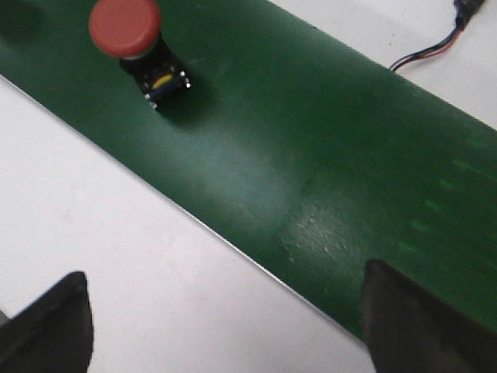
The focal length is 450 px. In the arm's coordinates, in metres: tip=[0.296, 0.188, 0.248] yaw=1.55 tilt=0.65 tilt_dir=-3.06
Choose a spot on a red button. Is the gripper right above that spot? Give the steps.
Red button: pixel (125, 17)
Going straight down, the gripper lands at: (255, 307)
Error right in the image ≈ -0.059 m
Error up in the image ≈ 0.145 m
Image right, in the arm's axes = (cos(yaw), sin(yaw)) = (cos(1.55), sin(1.55)) = (0.021, 1.000)
Image up, in the arm's axes = (-sin(yaw), cos(yaw)) = (-1.000, 0.021)
Move = error right · image right + error up · image up = -0.059 · (0.021, 1.000) + 0.145 · (-1.000, 0.021) = (-0.146, -0.056) m
New position = tip + move = (0.296, 0.188) + (-0.146, -0.056) = (0.150, 0.132) m
Length of the move = √((-0.146)² + (-0.056)²) = 0.156 m
Lined up (within 0.02 m)? 0.156 ≥ 0.02, so no
